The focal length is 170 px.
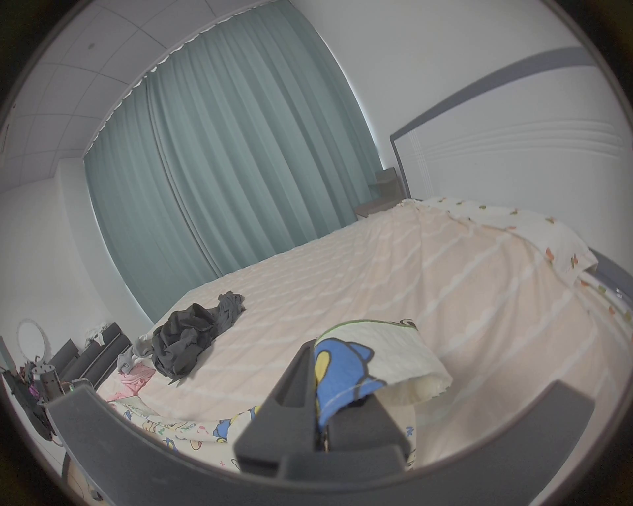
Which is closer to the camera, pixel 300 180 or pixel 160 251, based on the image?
pixel 300 180

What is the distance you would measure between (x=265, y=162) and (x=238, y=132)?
0.352m

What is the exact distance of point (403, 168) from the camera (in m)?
0.931

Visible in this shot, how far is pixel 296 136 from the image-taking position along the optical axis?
1.157m

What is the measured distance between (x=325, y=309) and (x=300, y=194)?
3.532 feet

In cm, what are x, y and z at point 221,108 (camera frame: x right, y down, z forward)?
(-78.4, -119.3, 102.7)

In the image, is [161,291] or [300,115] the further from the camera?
[161,291]

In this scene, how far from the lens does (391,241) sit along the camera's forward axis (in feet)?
1.541

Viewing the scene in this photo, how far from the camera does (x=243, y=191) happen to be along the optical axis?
4.198 feet

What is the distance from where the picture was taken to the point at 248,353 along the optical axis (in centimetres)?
37.9

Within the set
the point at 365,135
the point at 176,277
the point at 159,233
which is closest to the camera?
the point at 365,135

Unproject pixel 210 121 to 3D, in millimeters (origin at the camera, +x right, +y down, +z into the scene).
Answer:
(-883, -1101, 1056)

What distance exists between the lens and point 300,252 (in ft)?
3.251

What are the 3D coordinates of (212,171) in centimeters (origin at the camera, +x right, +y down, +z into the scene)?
(-86.3, -68.2, 120.7)

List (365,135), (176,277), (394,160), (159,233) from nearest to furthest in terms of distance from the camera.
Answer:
(394,160) → (365,135) → (159,233) → (176,277)

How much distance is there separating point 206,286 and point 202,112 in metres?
1.475

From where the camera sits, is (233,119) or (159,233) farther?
(159,233)

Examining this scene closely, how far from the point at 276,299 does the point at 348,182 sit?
113.9 cm

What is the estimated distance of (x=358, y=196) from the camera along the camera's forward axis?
1.401 metres

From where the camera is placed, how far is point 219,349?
0.438 m

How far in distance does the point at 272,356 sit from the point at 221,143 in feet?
5.034

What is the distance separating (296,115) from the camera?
1117 millimetres

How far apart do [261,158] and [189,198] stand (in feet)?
2.447
